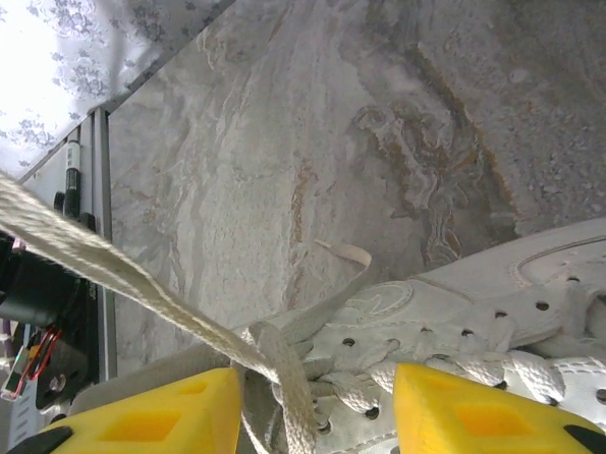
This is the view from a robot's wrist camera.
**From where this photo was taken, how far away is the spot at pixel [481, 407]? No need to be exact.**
~7 centimetres

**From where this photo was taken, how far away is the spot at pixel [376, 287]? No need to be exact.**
~17 centimetres

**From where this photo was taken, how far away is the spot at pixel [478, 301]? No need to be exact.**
~14 centimetres

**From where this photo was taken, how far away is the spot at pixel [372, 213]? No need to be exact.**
~26 centimetres

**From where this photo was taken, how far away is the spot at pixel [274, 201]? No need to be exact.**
~31 centimetres

